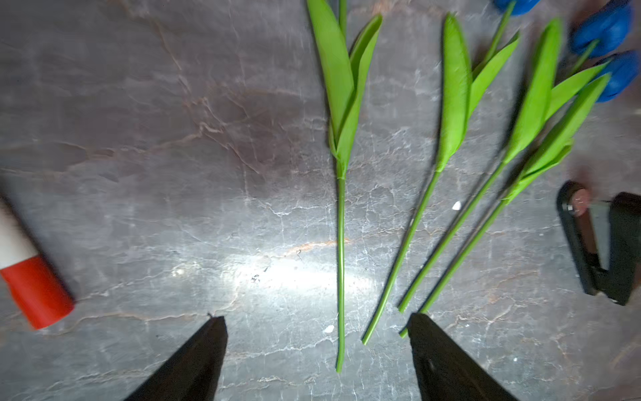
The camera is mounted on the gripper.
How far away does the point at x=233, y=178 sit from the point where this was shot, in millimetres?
Roughly 159 mm from the viewpoint.
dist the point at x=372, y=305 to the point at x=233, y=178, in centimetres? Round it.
Looks like 16 cm.
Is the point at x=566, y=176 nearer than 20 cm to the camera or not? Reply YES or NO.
NO
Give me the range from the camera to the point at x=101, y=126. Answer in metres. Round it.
Around 0.14 m.
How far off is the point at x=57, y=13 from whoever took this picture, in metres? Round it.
Depth: 0.12 m.
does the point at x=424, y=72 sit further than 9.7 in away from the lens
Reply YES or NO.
NO
